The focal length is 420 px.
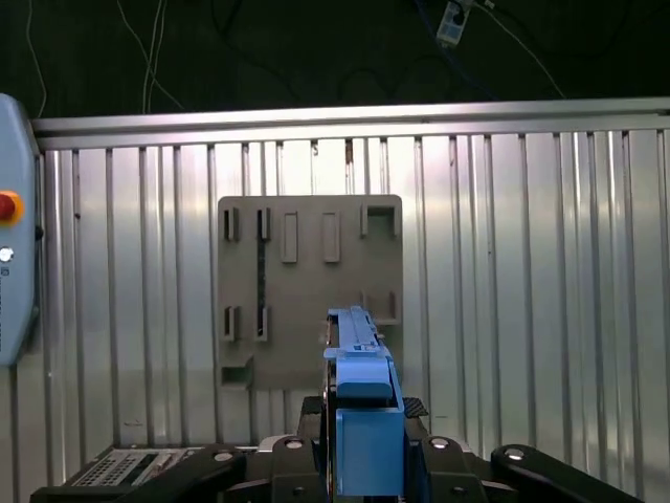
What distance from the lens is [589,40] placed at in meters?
1.31

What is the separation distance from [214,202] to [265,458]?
1.331 feet

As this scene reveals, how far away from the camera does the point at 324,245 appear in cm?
45.9

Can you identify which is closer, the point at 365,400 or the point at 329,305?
the point at 365,400

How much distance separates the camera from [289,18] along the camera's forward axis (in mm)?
1322

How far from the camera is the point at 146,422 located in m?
0.48

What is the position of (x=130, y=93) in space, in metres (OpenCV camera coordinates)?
(-0.657, -0.528, 1.339)

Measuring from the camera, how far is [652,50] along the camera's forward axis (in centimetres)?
131.0

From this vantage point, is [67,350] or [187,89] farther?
[187,89]

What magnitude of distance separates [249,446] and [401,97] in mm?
1157

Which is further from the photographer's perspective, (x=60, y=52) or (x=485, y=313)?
(x=60, y=52)

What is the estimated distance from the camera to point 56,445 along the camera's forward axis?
47.8cm

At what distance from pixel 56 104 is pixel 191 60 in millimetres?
471

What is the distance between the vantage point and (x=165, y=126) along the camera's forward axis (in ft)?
1.57

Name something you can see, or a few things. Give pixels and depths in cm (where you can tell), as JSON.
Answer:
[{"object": "disk", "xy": [359, 346], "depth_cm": 16.8}, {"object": "red button", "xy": [6, 206]}, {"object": "table", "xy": [523, 262], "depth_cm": 47.5}, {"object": "plate", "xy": [310, 288], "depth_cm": 46.6}]

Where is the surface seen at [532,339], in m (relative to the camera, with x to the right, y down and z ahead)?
(0.229, 0.095, 0.473)

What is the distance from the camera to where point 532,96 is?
131.5cm

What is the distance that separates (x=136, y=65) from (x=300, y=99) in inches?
21.64
